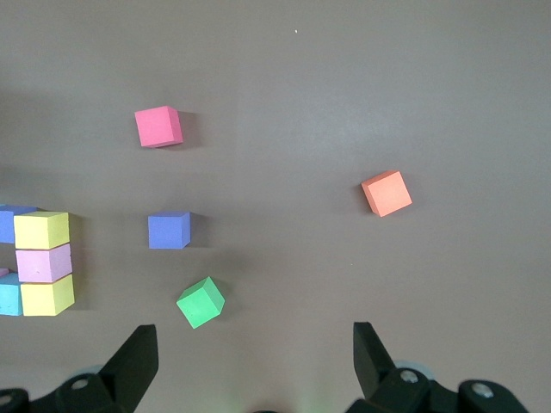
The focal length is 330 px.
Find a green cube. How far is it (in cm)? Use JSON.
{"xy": [201, 301], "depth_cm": 60.8}
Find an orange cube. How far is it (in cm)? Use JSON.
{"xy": [387, 194], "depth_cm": 57.9}
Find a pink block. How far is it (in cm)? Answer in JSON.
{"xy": [159, 129], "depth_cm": 57.1}
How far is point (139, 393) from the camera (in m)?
0.13
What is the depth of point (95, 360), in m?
0.70
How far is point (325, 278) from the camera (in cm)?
66.5
